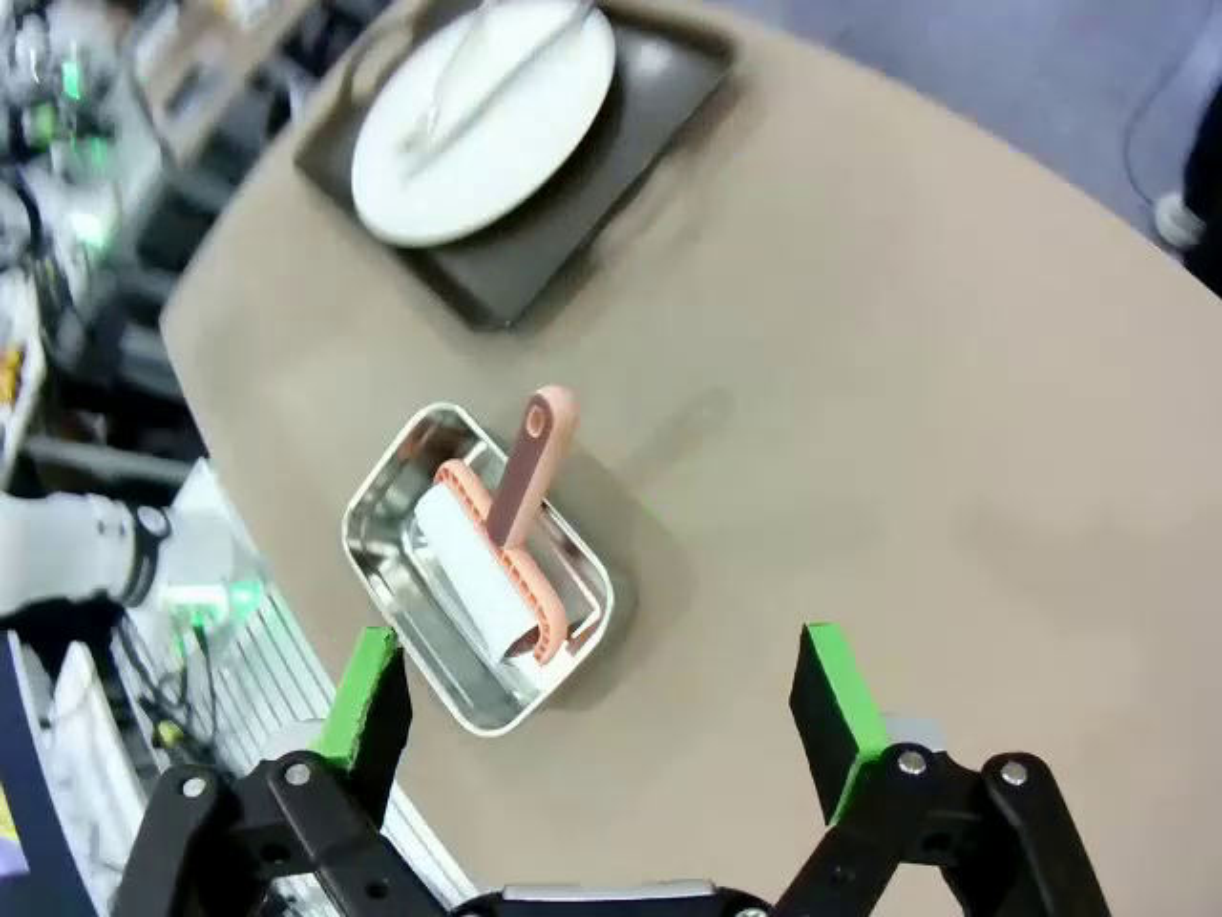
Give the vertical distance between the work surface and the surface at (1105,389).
Around 0 cm.

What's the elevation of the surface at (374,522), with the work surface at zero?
Around 4 cm.

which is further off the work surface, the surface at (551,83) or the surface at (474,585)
The surface at (474,585).

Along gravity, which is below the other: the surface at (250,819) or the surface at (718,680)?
The surface at (718,680).

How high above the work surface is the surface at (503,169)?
Around 2 cm.

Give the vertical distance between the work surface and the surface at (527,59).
Around 2 cm.

